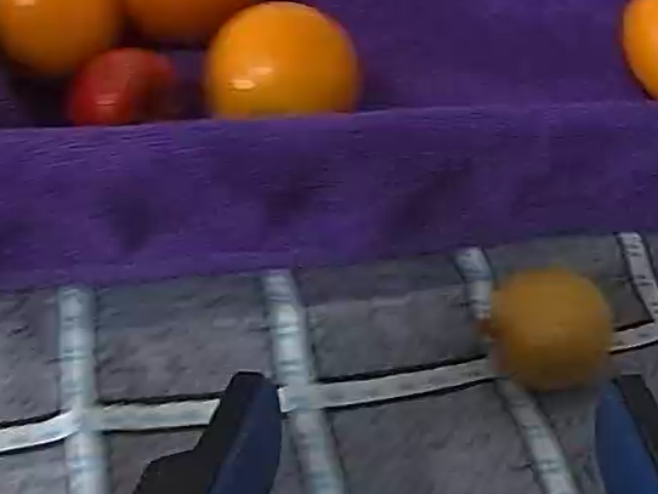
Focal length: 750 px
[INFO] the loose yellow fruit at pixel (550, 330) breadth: 25 mm
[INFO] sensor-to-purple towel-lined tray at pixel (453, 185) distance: 146 mm
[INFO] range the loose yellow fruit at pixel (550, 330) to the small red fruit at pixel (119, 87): 100 mm
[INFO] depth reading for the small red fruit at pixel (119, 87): 145 mm
